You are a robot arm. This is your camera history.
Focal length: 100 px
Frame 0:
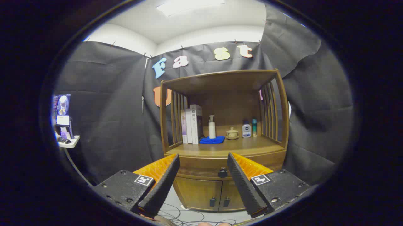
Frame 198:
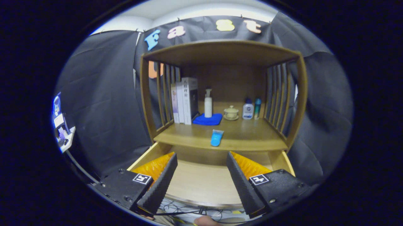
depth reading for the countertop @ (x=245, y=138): 37.0 centimeters
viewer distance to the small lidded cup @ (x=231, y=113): 54.4 centimeters
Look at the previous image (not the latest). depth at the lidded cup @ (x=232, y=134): 62.7 centimeters
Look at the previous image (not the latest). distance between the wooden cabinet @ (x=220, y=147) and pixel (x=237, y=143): 11.3 centimeters
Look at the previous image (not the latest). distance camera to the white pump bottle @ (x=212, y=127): 69.3 centimeters
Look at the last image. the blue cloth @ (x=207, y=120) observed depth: 54.0 centimeters
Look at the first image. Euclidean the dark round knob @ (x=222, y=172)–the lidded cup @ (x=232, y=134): 35.9 centimeters
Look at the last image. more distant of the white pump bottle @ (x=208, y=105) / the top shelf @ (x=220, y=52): The white pump bottle
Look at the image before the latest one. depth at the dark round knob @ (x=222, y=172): 30.0 centimeters
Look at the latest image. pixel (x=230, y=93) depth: 58.9 centimeters
